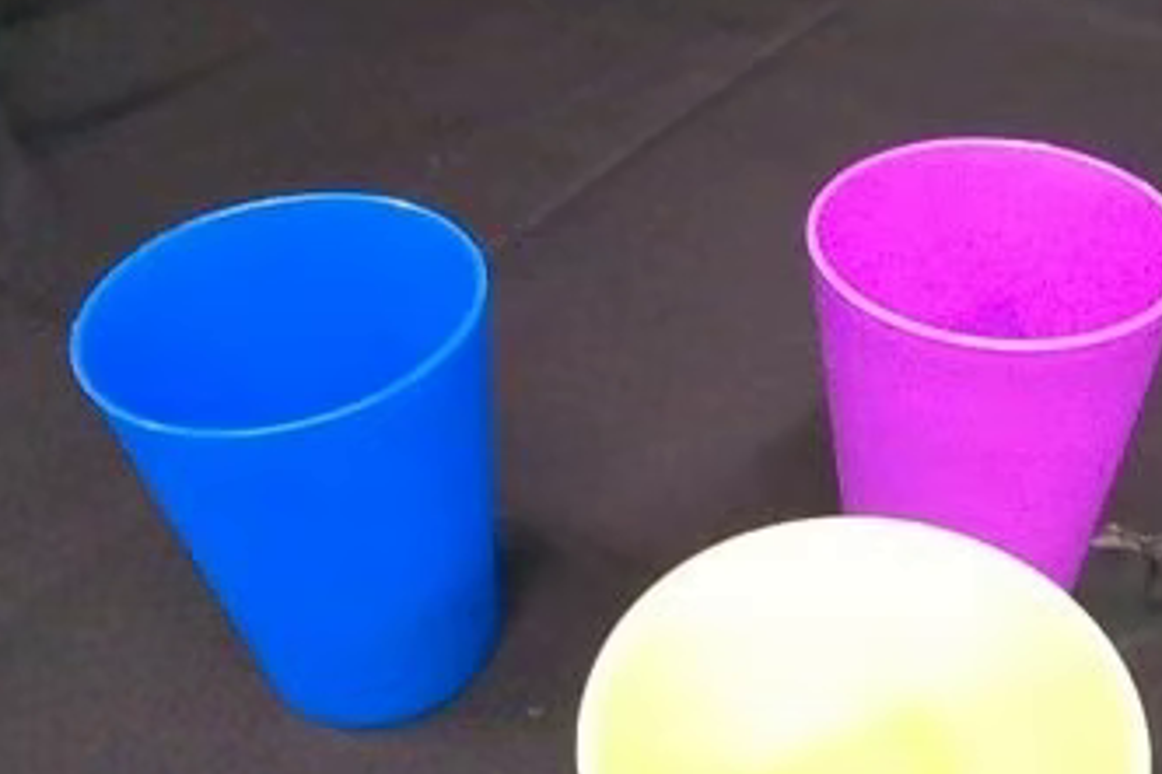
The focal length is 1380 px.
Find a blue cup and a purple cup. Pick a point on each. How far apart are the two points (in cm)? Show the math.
Blue cup: at (281, 355), depth ≈ 25.1 cm
Purple cup: at (999, 278), depth ≈ 26.6 cm
Gap in the image plane ≈ 13.4 cm
Depth gap = 26.6 - 25.1 = 1.5 cm
Total distance = √(gap in the image plane² + depth gap²) = √(13.4² + 1.5²) = 13.5 cm
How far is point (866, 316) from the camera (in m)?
0.213
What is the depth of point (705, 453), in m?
0.311
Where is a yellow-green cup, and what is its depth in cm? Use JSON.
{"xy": [866, 740], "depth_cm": 18.3}
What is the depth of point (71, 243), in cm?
37.7
